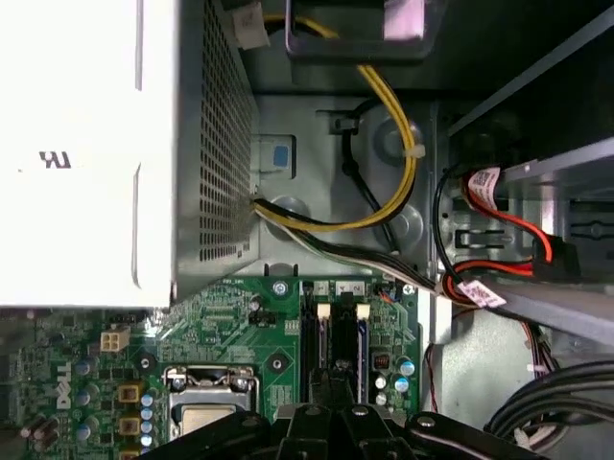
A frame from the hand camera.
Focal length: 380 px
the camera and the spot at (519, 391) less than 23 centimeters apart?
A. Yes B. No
A
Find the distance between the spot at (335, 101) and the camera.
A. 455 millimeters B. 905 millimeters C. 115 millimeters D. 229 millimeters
D
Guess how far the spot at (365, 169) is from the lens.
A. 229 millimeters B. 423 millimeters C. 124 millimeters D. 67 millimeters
A
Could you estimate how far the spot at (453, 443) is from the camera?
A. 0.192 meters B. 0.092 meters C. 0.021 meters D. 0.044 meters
B
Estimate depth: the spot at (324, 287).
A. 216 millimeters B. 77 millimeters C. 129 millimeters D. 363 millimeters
A
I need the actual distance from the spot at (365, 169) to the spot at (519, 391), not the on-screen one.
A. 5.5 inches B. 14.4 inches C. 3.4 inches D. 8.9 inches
A
